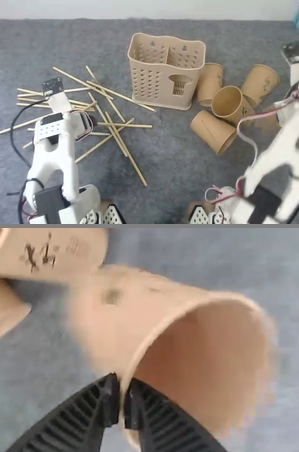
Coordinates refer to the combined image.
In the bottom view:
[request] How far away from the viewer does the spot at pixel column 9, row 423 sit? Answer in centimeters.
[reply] 26.8 centimeters
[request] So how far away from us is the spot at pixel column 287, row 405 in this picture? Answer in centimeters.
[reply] 33.6 centimeters
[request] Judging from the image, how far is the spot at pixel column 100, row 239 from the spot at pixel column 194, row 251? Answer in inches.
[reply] 3.3 inches
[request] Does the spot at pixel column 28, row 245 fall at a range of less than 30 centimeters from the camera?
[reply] Yes
